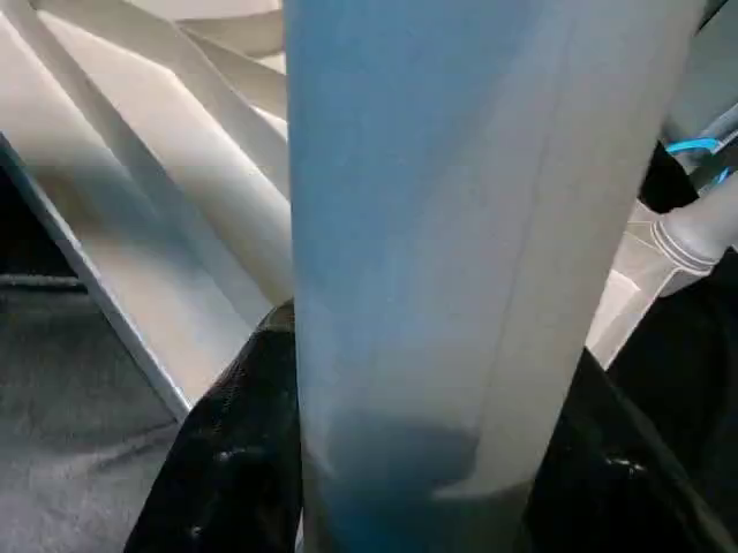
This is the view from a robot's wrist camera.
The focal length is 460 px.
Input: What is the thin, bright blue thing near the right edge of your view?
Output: It looks like a thin, bright blue cord or strip, though only a small part of it shows.
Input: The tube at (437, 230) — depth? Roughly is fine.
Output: 2 inches
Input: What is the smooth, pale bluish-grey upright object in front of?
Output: It is in front of a pale, ridged structure and shiny black parts.
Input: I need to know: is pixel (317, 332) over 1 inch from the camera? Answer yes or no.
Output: yes
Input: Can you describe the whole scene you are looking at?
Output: A large, smooth, pale upright object fills the middle of my view, with shiny black parts on both sides of its lower end. Behind it are pale, angled panels on the left and a white fitting with a rounded, ringed end on the right. Dark grey fabric-like material and black areas fill much of the rest.
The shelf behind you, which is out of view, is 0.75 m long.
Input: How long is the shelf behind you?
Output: 0.75 m
